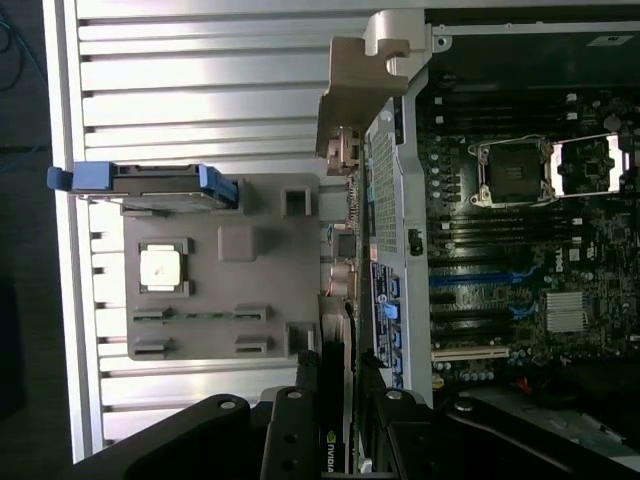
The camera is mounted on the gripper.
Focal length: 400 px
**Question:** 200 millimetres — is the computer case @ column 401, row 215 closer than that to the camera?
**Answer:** No

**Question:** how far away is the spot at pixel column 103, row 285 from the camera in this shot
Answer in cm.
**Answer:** About 44.4 centimetres

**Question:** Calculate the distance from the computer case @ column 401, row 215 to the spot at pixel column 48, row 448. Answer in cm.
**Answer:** About 155.0 centimetres

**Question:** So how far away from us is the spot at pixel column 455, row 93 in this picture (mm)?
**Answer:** About 430 millimetres

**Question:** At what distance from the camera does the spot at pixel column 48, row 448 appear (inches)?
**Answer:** About 50.8 inches

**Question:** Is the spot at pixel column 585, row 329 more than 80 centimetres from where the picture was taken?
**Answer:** No

